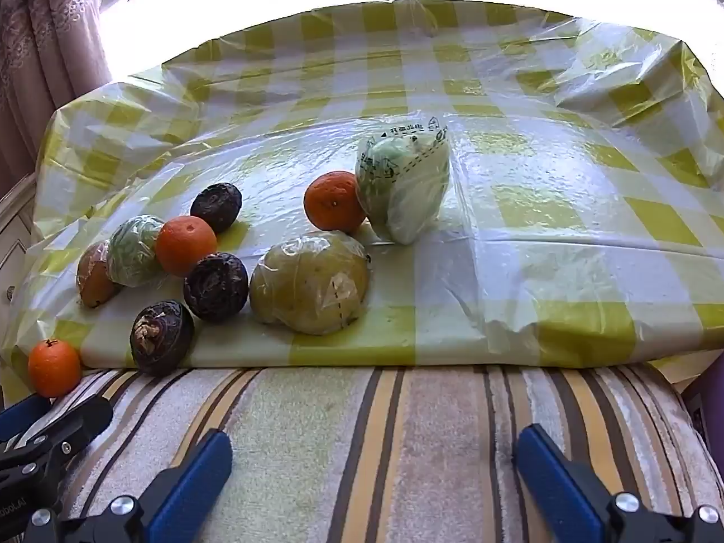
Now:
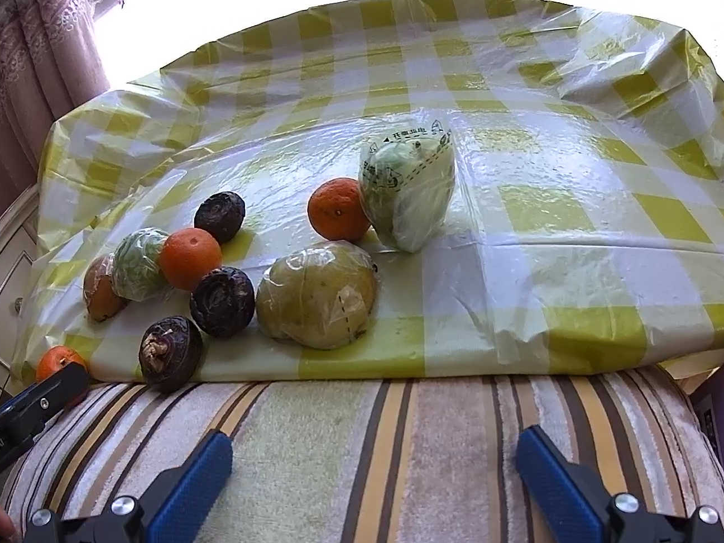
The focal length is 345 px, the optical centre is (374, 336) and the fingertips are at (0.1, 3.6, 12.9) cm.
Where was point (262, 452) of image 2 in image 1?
[253, 441]
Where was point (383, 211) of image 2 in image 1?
[379, 202]
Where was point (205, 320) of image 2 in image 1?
[198, 305]
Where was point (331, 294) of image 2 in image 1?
[324, 280]
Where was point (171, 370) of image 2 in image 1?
[162, 353]
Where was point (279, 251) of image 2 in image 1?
[274, 241]
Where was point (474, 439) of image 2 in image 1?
[466, 428]
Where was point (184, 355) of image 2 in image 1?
[175, 338]
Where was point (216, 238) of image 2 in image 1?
[212, 227]
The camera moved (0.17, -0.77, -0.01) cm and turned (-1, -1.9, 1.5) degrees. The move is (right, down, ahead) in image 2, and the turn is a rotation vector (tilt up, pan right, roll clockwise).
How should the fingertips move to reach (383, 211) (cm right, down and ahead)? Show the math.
In image 1: (379, 202)
Lens distortion: too large to triangulate
Depth by eye: about 15.2 cm
Right of the camera: about 0.4 cm
Down from the camera: about -5.8 cm
From the fingertips = (right, down, depth) - fingertips = (0.4, -5.8, 15.2) - (0.1, 3.6, 12.9) = (0.3, -9.4, 2.3) cm
Between the fingers? no
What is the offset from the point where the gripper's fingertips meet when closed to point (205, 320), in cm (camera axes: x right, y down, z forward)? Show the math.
In image 1: (198, 305)
Lens distortion: significant, but it mostly cancels in the depth
Corrected for the turn = (198, 305) rotated by (1, 1.9, -1.5) degrees = (211, 304)
Disparity in y = 304 - 320 = -16 px
Pixels from centre = 304 - 336 = -32 px
Depth = (focal length * move down - pixels from centre * move ahead) / disparity = (345 * (-0.77) - (-32) * (-0.01)) / (-16) = (-265.65 - 0.32) / (-16) = -265.97 / (-16) = 16.6 cm
Right of the camera: about -8.9 cm
Down from the camera: about -0.8 cm
From the fingertips = (right, down, depth) - fingertips = (-8.9, -0.8, 16.6) - (0.1, 3.6, 12.9) = (-9.0, -4.4, 3.7) cm
Between the fingers? no
